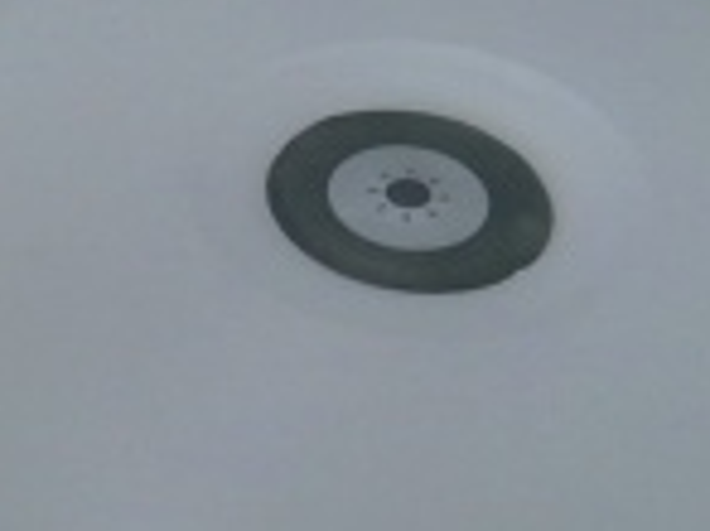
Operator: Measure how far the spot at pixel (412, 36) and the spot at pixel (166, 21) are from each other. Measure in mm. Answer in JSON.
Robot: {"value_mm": 17}
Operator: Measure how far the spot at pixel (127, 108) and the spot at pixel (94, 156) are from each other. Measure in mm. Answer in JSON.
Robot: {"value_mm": 5}
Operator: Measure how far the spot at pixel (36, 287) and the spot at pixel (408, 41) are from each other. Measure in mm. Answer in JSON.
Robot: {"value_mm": 32}
